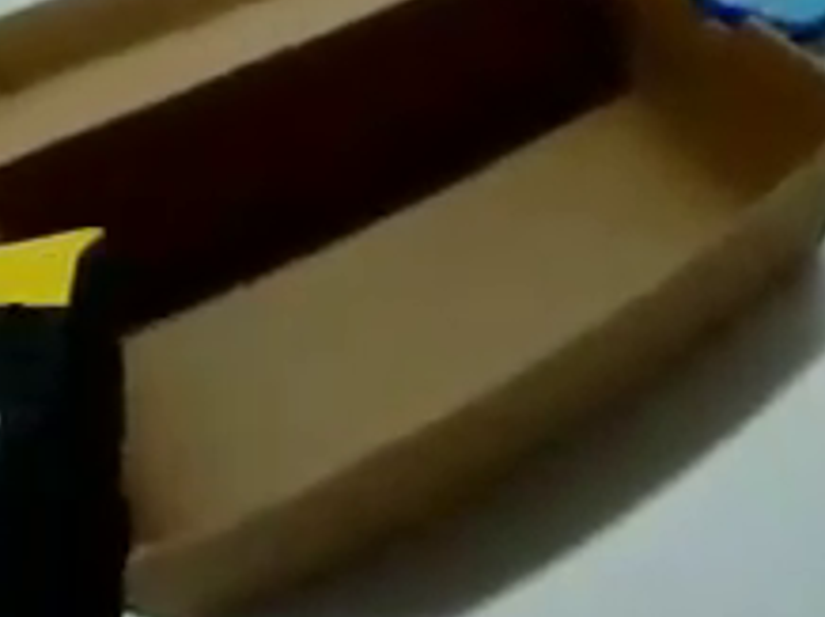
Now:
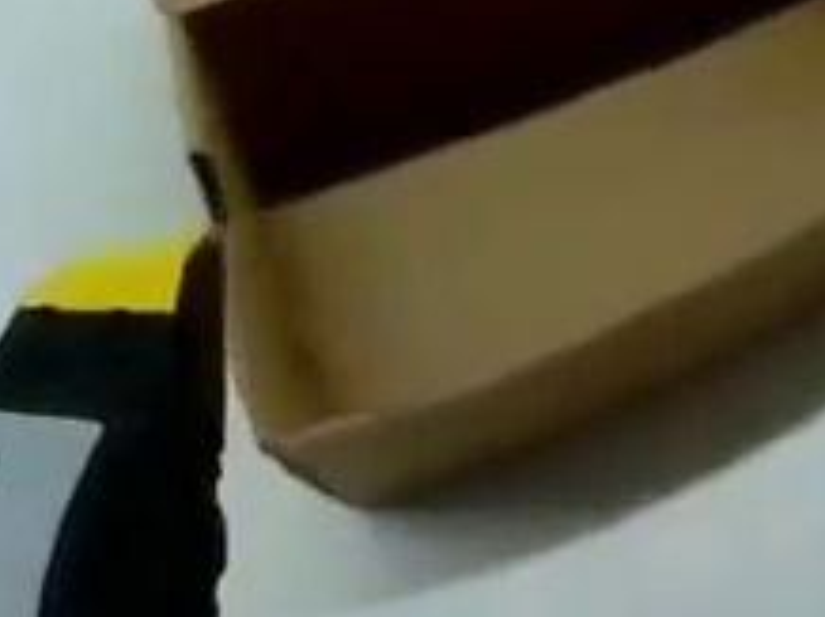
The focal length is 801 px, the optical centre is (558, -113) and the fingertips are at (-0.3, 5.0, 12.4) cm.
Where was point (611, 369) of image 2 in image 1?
[373, 496]
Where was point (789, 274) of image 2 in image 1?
[556, 387]
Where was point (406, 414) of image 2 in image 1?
[214, 535]
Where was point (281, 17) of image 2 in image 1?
[78, 171]
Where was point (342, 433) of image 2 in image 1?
[159, 555]
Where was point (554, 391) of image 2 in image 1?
[322, 520]
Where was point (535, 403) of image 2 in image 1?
[309, 530]
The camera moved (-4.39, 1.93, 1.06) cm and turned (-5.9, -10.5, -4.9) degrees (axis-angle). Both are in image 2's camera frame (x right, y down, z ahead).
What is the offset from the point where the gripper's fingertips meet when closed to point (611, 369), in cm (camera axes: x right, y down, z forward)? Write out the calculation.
Same point in image 1: (373, 496)
Lens distortion: too large to triangulate
Depth ~ 18.1 cm
Right of the camera ~ 1.4 cm
Down from the camera ~ 12.5 cm
From the fingertips = (right, down, depth) - fingertips = (1.4, 12.5, 18.1) - (-0.3, 5.0, 12.4) = (1.7, 7.5, 5.7) cm
Between the fingers? no
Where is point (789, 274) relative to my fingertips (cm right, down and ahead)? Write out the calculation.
Same point in image 1: (556, 387)
Lens distortion: too large to triangulate
Depth ~ 19.7 cm
Right of the camera ~ 6.4 cm
Down from the camera ~ 10.7 cm
From the fingertips = (right, down, depth) - fingertips = (6.4, 10.7, 19.7) - (-0.3, 5.0, 12.4) = (6.7, 5.7, 7.3) cm
Between the fingers? no
